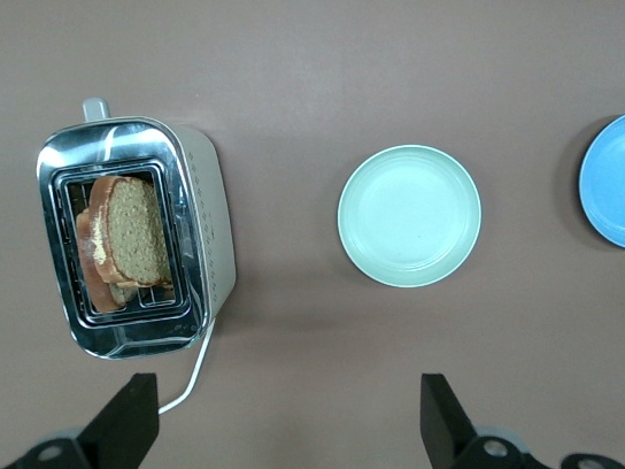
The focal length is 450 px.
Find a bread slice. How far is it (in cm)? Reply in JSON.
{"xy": [129, 255], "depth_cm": 42.1}
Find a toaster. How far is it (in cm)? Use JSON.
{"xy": [166, 318], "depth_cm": 46.5}
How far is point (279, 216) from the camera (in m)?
0.637
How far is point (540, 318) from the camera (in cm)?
66.0
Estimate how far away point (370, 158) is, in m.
0.605
